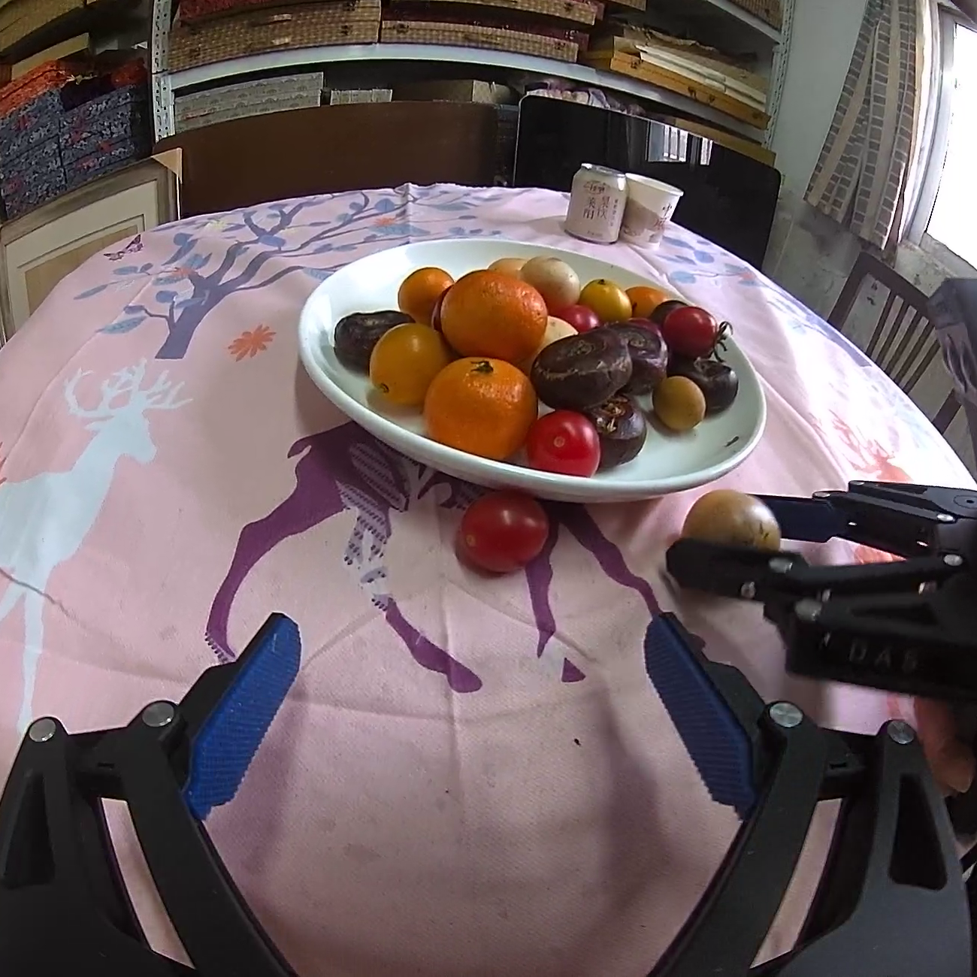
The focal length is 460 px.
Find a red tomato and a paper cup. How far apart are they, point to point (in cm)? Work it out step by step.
Red tomato: pixel (505, 530), depth ≈ 15.5 cm
Paper cup: pixel (650, 210), depth ≈ 43.3 cm
Gap in the image plane ≈ 39.4 cm
Depth gap = 43.3 - 15.5 = 27.8 cm
Straight-line distance = √(gap in the image plane² + depth gap²) = √(39.4² + 27.8²) = 48.2 cm
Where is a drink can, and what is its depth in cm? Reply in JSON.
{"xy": [595, 203], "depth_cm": 42.7}
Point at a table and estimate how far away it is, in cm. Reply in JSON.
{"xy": [102, 542], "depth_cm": 15.0}
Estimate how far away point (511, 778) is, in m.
0.12
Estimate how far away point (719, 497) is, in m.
0.16
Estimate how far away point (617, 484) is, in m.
0.15
